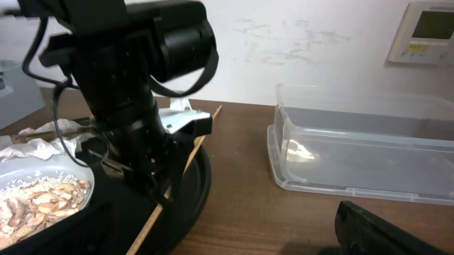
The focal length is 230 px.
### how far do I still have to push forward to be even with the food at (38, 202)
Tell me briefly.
Still 14.9 cm.

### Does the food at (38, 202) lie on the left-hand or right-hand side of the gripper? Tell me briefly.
From what I can see, left.

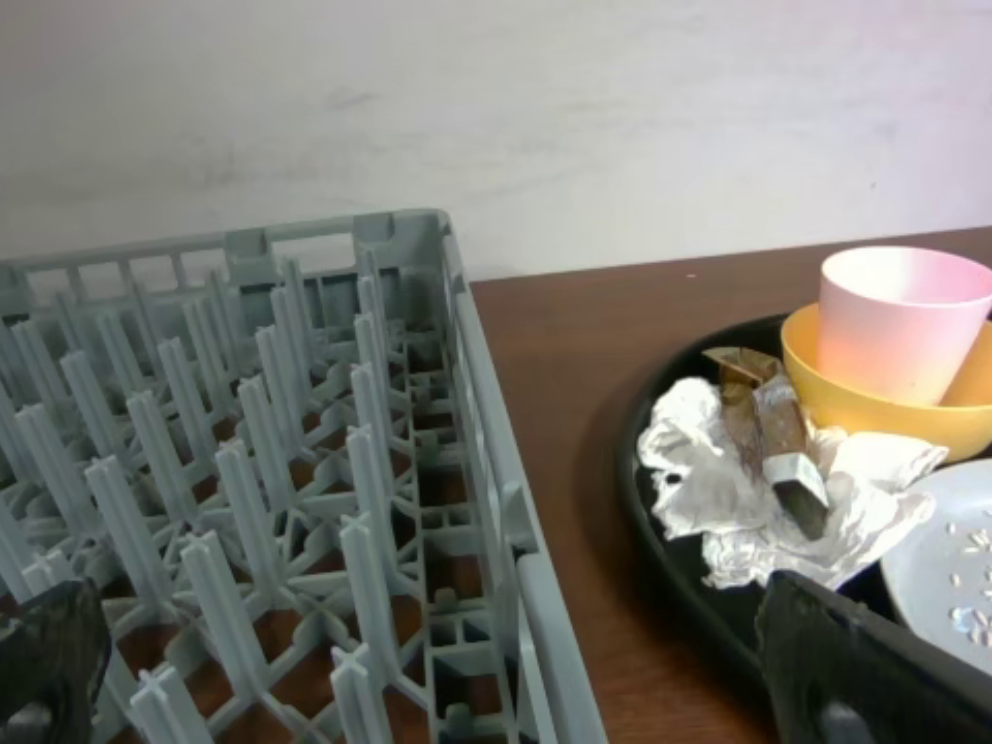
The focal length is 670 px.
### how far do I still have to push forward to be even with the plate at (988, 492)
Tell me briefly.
Still 18.4 cm.

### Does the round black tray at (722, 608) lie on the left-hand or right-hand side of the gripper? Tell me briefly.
From what I can see, right.

